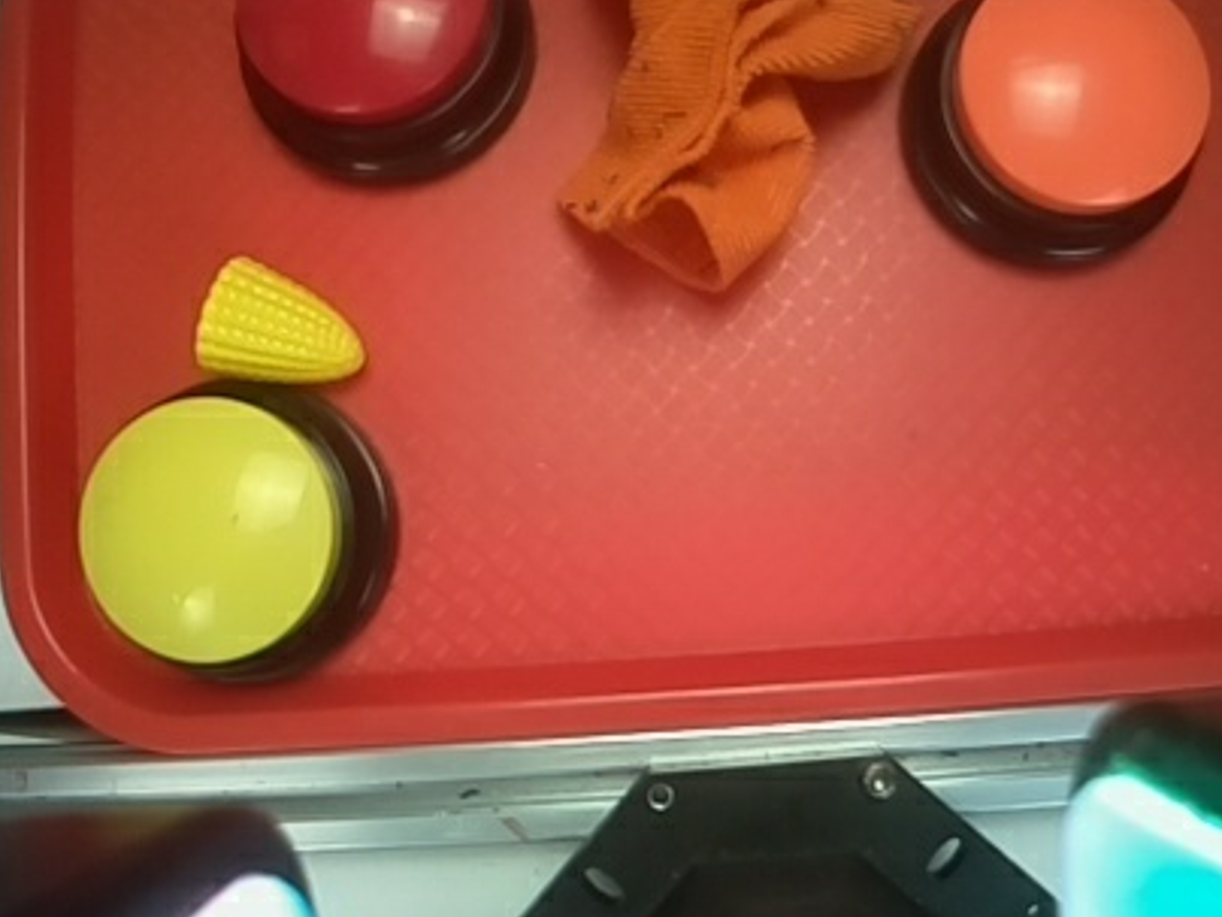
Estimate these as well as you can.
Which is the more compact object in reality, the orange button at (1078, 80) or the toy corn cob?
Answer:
toy corn cob
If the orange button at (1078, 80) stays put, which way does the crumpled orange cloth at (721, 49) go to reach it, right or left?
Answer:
right
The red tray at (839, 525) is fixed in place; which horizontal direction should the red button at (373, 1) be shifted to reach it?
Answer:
right
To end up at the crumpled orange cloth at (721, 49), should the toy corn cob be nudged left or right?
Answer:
right
